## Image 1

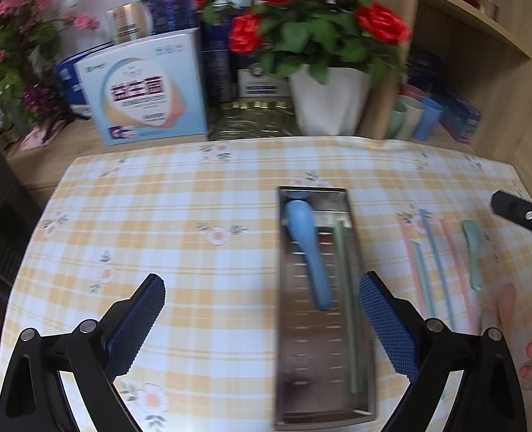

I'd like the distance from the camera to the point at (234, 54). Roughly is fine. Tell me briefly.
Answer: 52 centimetres from the camera.
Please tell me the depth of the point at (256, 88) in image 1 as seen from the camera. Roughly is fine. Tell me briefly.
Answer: Around 61 centimetres.
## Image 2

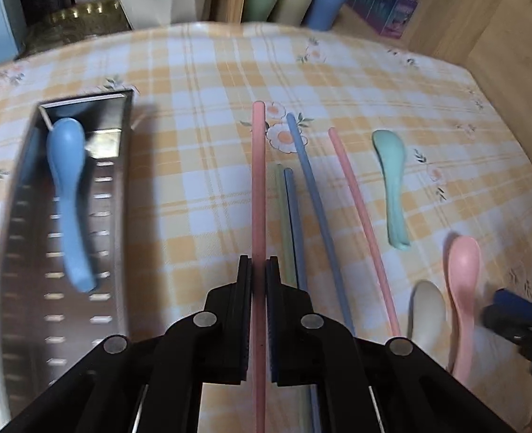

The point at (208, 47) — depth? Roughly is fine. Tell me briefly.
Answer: 30 centimetres from the camera.
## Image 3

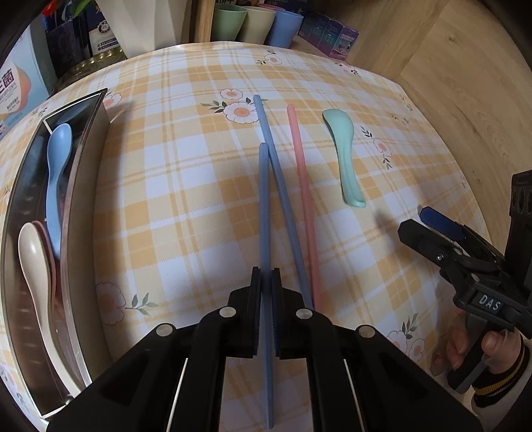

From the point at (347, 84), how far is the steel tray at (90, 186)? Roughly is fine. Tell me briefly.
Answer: I get 40 centimetres.
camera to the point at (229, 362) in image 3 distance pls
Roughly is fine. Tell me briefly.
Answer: Estimated at 10 centimetres.
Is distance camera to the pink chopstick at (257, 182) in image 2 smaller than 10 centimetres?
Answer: no
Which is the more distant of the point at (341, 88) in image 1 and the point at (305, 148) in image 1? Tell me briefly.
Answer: The point at (305, 148) in image 1 sits farther back.
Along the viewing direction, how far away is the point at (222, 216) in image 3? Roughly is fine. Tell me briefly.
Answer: Roughly 14 centimetres from the viewpoint.
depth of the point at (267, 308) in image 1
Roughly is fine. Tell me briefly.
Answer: Roughly 26 centimetres from the viewpoint.
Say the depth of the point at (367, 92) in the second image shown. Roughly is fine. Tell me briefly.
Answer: Estimated at 33 centimetres.
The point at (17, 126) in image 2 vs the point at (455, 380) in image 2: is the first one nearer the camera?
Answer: no
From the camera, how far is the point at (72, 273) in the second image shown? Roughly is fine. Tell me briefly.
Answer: Roughly 16 centimetres.
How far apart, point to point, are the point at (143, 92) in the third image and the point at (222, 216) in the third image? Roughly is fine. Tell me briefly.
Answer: Around 19 centimetres.
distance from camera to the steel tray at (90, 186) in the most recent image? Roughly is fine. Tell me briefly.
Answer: The camera is 11 centimetres from the steel tray at (90, 186) in the most recent image.
